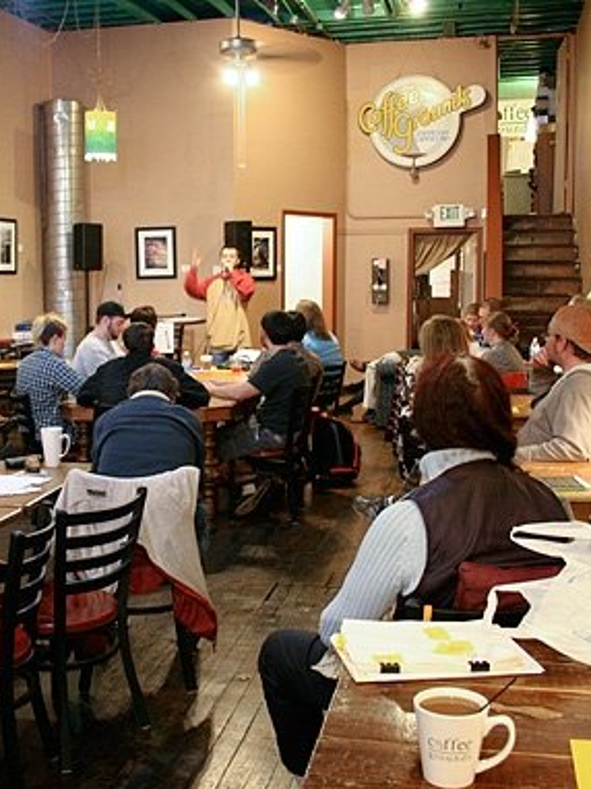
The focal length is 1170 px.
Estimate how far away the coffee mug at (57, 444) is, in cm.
467.2
